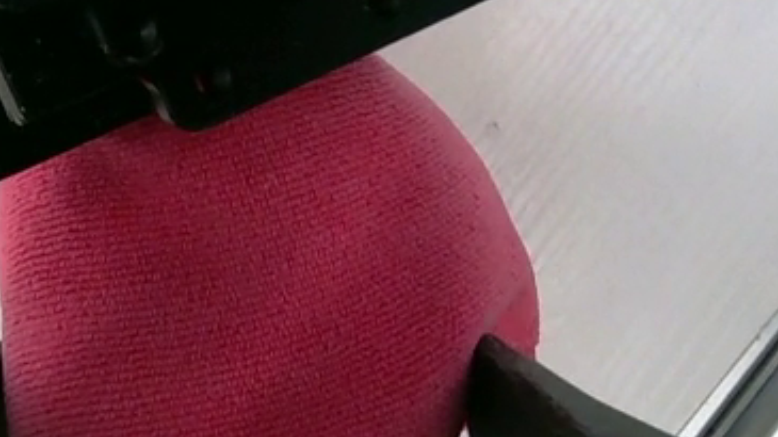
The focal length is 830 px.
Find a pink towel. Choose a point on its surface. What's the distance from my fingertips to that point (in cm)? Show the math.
Where the fingertips would meet: at (247, 351), depth ≈ 14.8 cm
Pink towel: at (248, 303), depth ≈ 12.5 cm
Ahead = object depth - fingertip depth = 12.5 - 14.8 = -2.3 cm
Right of the fingertips ≈ 0.1 cm
Down from the fingertips ≈ -1.1 cm
Distance = sqrt(ahead^2 + right^2 + down^2) = sqrt((-2.3)^2 + 0.1^2 + (-1.1)^2) = 2.6 cm
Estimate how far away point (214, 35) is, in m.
0.074
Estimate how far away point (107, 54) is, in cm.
7.0
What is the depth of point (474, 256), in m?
0.141
